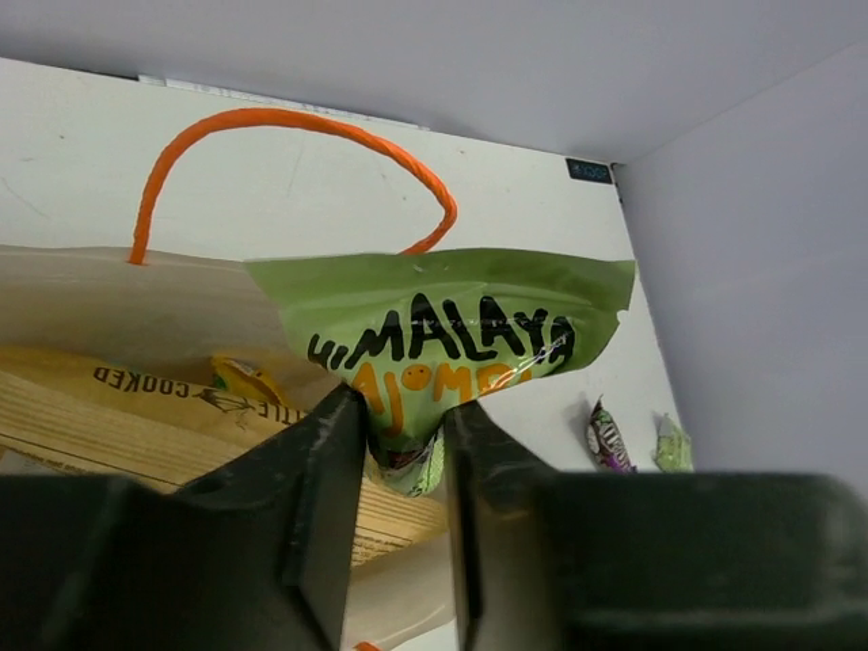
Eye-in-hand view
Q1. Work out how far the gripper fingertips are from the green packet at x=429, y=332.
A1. 32 millimetres.

